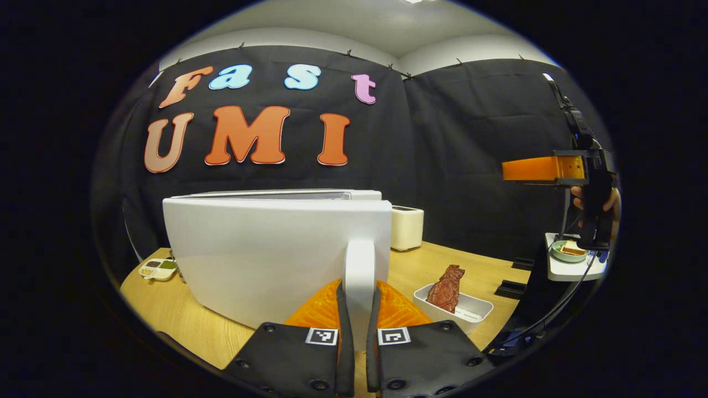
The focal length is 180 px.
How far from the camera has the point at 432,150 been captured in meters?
1.005

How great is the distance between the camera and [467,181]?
0.911 m

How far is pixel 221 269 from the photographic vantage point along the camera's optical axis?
0.125 metres

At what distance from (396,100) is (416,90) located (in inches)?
9.83

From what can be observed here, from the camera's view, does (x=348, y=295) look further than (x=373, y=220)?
No

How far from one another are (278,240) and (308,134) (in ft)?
2.595

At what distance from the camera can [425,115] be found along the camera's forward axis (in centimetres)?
100.6

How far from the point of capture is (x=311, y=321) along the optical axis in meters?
0.080

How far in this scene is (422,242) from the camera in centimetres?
71.9

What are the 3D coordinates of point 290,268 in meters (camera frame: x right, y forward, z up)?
(-0.055, 0.136, -0.066)

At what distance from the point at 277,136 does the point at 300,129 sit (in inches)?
4.66

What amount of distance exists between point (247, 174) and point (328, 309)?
765 mm

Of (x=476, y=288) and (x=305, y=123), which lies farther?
(x=305, y=123)

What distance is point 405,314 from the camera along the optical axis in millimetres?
84

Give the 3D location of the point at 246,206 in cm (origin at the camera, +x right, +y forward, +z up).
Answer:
(-9.1, 13.1, -0.5)

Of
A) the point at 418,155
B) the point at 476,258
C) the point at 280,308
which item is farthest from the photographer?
the point at 418,155

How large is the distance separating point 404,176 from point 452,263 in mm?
714

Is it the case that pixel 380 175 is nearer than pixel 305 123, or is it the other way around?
pixel 305 123

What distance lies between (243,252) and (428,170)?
1115 millimetres

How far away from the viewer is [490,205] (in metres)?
0.786

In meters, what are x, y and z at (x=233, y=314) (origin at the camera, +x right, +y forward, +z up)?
(-0.139, 0.127, -0.147)

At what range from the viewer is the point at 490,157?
77.7 cm

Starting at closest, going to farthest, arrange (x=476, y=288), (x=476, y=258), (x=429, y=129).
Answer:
(x=476, y=288), (x=476, y=258), (x=429, y=129)
